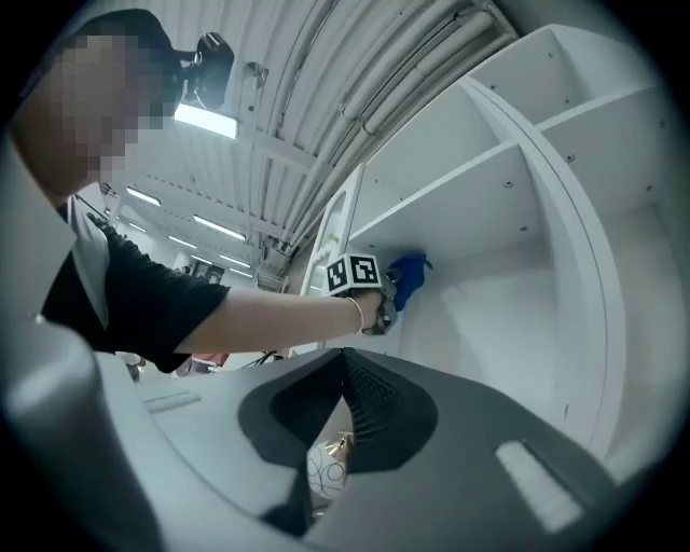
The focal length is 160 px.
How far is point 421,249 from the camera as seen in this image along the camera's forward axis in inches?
15.08

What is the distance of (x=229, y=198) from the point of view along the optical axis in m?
2.490

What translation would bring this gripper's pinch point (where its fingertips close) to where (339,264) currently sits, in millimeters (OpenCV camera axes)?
(-6, -66, 191)

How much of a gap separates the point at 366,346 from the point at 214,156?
112.50 inches

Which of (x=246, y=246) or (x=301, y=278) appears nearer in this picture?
(x=301, y=278)

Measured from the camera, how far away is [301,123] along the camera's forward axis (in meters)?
1.204

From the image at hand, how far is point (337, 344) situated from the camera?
1.177 feet

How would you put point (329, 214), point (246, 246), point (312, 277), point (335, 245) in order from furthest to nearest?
point (246, 246)
point (329, 214)
point (312, 277)
point (335, 245)

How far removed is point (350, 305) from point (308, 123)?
1755 millimetres

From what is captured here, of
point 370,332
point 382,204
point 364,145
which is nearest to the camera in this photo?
point 370,332

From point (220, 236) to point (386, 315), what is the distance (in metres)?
4.538

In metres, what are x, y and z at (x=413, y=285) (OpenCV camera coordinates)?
(0.169, 0.034, 0.392)

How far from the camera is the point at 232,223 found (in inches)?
115.28

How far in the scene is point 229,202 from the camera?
2577 mm

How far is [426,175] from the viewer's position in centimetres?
47.4

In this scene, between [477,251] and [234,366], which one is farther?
[234,366]

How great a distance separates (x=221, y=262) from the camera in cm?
421.6

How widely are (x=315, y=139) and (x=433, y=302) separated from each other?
1.772m

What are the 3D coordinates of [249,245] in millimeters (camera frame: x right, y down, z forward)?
(-2337, -643, 3607)

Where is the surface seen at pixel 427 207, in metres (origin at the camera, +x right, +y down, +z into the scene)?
(0.138, -0.109, 0.251)

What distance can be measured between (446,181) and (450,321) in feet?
1.060

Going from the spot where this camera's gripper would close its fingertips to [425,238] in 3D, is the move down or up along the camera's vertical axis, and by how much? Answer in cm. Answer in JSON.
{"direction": "up", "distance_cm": 12.6}

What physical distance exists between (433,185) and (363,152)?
3.673ft

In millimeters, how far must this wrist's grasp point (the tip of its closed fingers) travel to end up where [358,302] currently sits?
170

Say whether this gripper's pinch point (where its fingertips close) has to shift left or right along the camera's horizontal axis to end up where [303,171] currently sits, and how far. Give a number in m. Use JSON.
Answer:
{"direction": "left", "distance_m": 0.445}

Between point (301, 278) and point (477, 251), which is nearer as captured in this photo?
point (477, 251)

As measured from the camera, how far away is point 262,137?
4.204 ft
